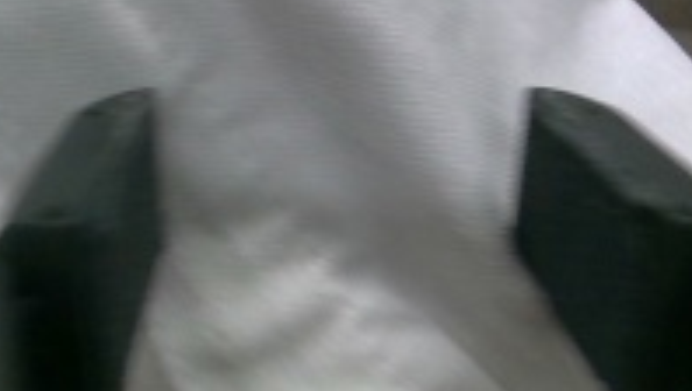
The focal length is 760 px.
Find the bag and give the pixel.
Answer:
[340, 89]

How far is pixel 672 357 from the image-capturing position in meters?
0.08

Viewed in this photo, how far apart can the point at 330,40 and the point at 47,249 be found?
48mm

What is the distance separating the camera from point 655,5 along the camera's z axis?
6.372ft

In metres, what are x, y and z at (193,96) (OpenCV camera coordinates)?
(-0.022, -0.014, 0.107)

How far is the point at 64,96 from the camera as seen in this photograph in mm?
105

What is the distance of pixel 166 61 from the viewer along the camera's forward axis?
105 millimetres

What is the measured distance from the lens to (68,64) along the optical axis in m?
0.10

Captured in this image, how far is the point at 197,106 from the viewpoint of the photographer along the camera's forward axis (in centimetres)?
10.7

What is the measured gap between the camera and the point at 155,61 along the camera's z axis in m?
0.10

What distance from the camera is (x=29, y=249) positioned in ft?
0.23

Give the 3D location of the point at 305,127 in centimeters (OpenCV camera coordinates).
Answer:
(-0.6, -1.0, 10.8)
